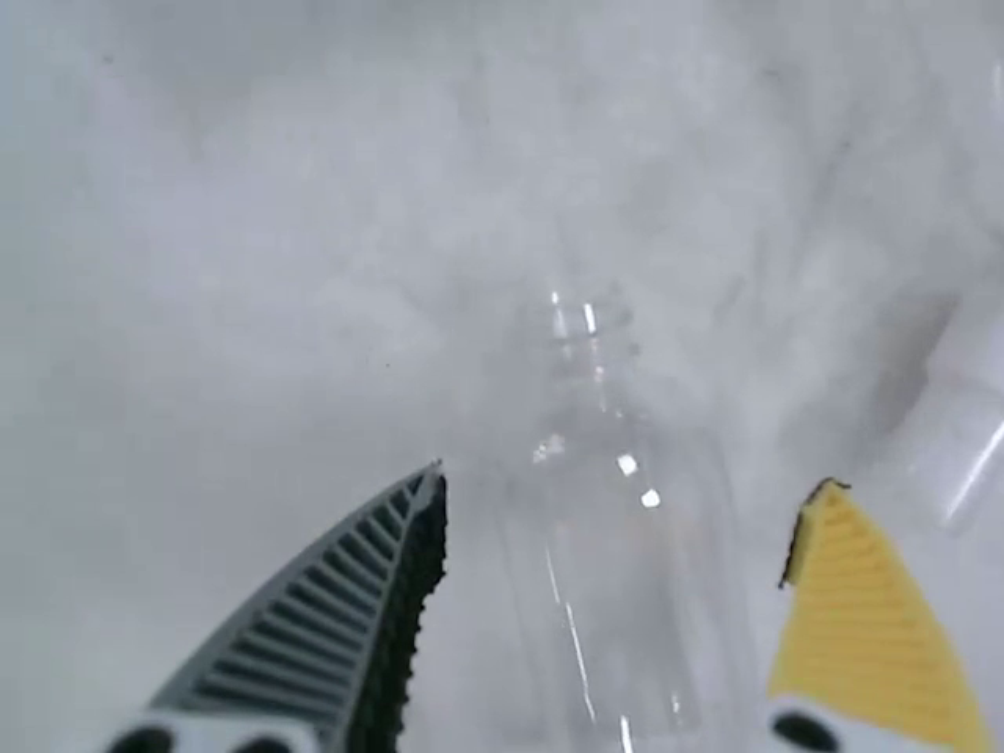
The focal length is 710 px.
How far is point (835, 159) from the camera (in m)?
0.13
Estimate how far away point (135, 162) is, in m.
0.15
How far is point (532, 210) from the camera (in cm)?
14.0
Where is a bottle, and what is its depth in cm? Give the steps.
Location: (618, 534)
Opposite edges: (498, 523), (731, 519)
Size in the image = √((731 - 498)² + (523 - 519)²) = 233 px
Physical size ≈ 5.0 cm
Distance from the camera = focal length × physical size / size in the image = 710 × 5.0 / 233 = 15.2 cm
